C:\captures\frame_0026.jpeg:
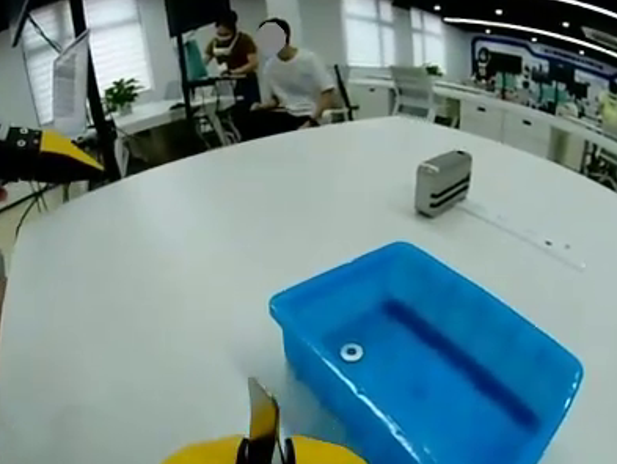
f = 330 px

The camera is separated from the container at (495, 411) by 16.5 cm.
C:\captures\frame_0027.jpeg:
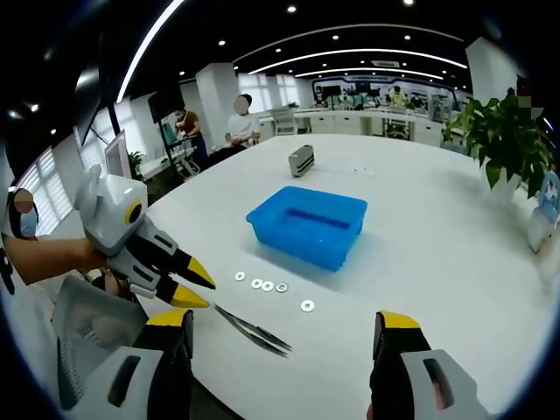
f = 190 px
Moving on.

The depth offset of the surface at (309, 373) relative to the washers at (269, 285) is -10.4 cm.
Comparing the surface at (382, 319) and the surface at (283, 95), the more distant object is the surface at (283, 95).
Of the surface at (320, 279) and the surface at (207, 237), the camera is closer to the surface at (320, 279).
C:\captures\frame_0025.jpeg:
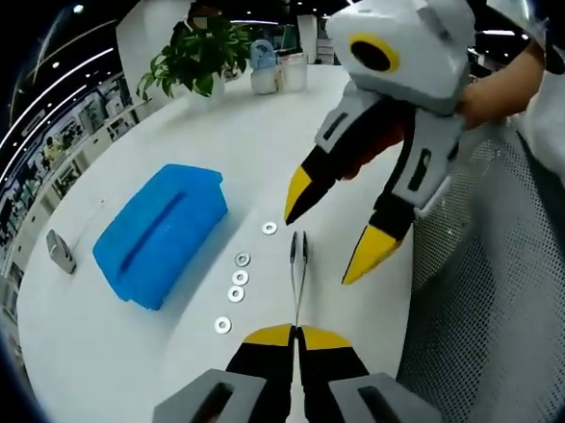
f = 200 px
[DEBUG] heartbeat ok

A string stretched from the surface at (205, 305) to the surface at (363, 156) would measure 19.0 cm.
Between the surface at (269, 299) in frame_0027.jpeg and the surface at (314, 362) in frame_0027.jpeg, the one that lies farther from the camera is the surface at (269, 299) in frame_0027.jpeg.
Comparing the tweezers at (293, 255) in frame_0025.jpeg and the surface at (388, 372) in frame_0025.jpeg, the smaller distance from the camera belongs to the surface at (388, 372) in frame_0025.jpeg.
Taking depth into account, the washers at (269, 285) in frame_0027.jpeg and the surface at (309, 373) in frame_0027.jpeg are 13.2 cm apart.
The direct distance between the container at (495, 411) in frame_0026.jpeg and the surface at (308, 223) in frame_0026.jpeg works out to 28.2 cm.
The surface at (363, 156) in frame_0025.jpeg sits 13.9 cm from the camera.
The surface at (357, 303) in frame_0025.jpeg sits 15.4 cm from the camera.
